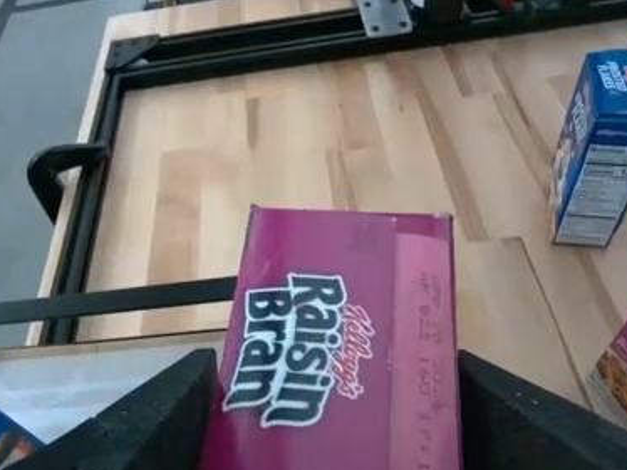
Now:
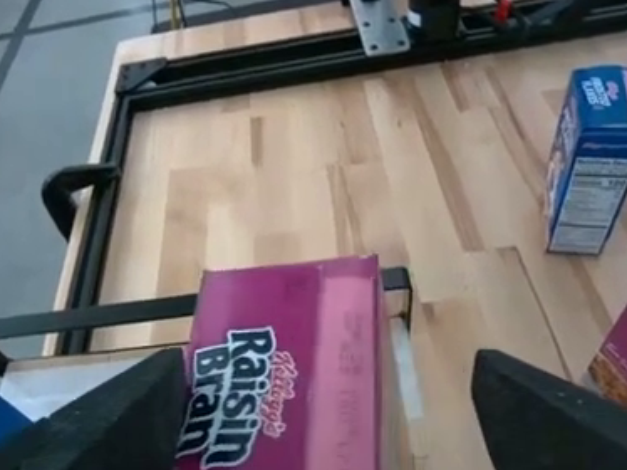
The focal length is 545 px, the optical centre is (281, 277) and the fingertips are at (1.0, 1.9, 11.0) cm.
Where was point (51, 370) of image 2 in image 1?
[35, 360]
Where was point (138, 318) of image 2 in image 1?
[128, 306]
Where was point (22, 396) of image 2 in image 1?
[3, 389]
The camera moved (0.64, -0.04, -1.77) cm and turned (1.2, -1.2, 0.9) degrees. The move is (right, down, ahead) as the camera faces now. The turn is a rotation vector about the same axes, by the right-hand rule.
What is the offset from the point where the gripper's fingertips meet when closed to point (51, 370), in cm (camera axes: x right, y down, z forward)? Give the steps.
In image 1: (35, 360)
Lens distortion: small
Corrected for the turn = (35, 360) rotated by (-1.2, 1.2, -0.9) degrees = (49, 375)
Parallax in y = 375 - 370 = 5 px, too small to triangulate
Depth ≈ 26.2 cm
Right of the camera = (x - centre x) * depth / focal length = (51 - 281) * 26.2 / 545 = -11.1 cm
Down from the camera = (y - centre y) * depth / focal length = (370 - 277) * 26.2 / 545 = 4.5 cm
Offset = (right, down, depth) - fingertips = (-11.1, 4.5, 26.2) - (1.0, 1.9, 11.0) = (-12.1, 2.6, 15.2) cm
Is that point where the fingertips would close? no
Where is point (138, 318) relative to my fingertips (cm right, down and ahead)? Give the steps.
In image 1: (128, 306)
Lens distortion: small
Corrected for the turn = (128, 306) rotated by (-1.2, 1.2, -0.9) degrees = (141, 320)
Parallax in x = 141 - 138 = 3 px, too small to triangulate
Depth ≈ 23.4 cm
Right of the camera = (x - centre x) * depth / focal length = (138 - 281) * 23.4 / 545 = -6.1 cm
Down from the camera = (y - centre y) * depth / focal length = (318 - 277) * 23.4 / 545 = 1.8 cm
Offset = (right, down, depth) - fingertips = (-6.1, 1.8, 23.4) - (1.0, 1.9, 11.0) = (-7.1, -0.1, 12.4) cm
Is that point where the fingertips would close? no
